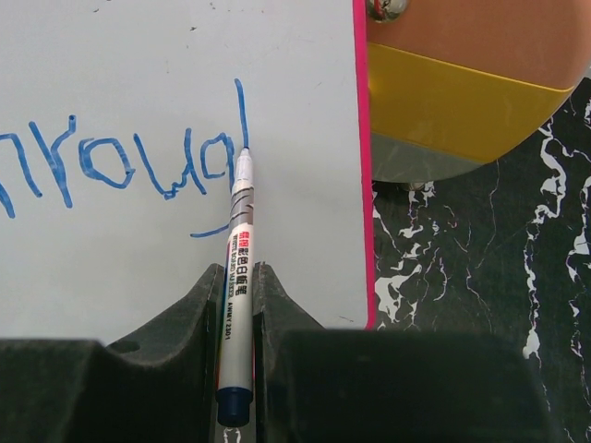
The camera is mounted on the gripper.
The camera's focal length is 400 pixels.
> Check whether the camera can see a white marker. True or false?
True
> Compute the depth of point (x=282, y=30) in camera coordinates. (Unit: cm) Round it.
16 cm
